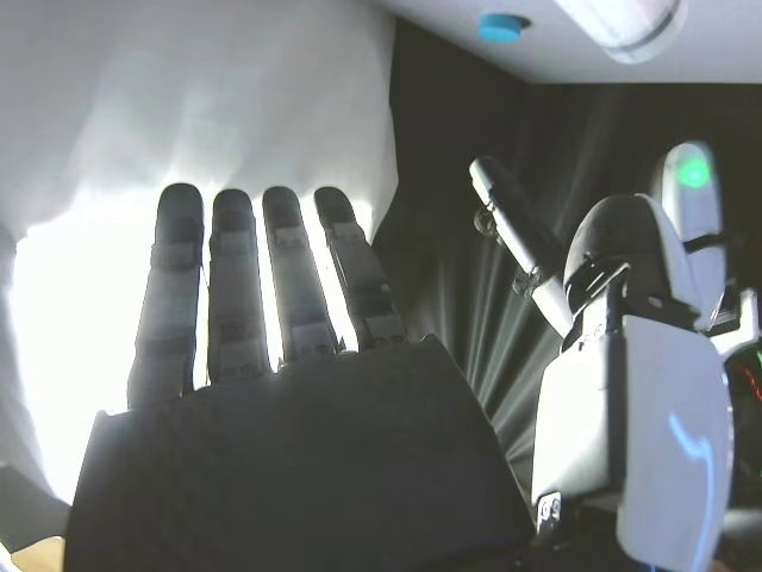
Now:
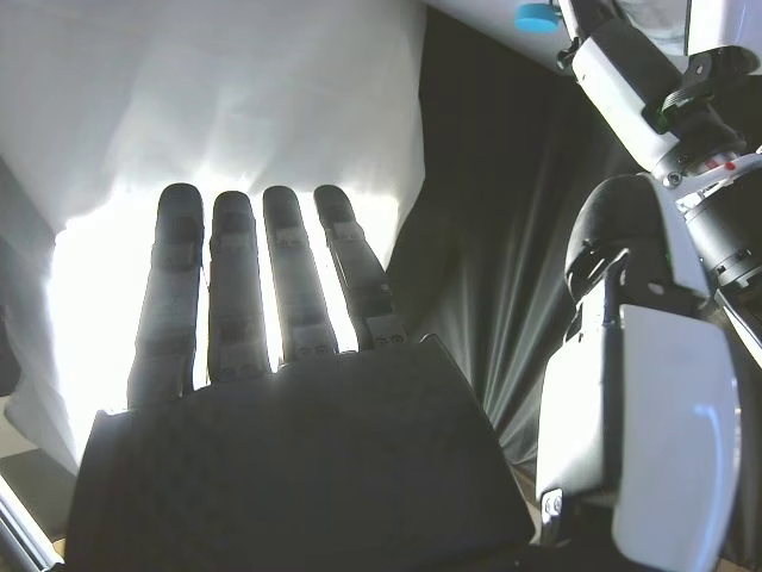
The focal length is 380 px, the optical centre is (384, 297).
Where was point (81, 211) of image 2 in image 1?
[43, 218]
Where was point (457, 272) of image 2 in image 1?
[434, 275]
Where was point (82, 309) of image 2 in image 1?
[47, 318]
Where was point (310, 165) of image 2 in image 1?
[281, 170]
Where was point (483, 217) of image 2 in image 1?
[458, 221]
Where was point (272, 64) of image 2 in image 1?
[239, 71]
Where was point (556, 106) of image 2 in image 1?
[526, 112]
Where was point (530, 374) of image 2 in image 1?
[508, 375]
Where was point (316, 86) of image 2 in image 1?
[284, 92]
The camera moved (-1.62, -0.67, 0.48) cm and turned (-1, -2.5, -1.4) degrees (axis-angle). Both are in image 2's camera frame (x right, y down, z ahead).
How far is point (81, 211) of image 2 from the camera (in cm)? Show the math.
In image 1: (43, 218)
Lens distortion: too large to triangulate
Depth by eye ≈ 40.7 cm
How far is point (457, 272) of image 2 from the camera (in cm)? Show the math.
In image 1: (434, 275)
Lens distortion: small
Corrected for the turn = (434, 275) rotated by (1, 2.5, 1.4) degrees = (452, 270)
Disparity in x = 452 - 457 = -5 px, too small to triangulate
Depth by eye ≈ 116.4 cm
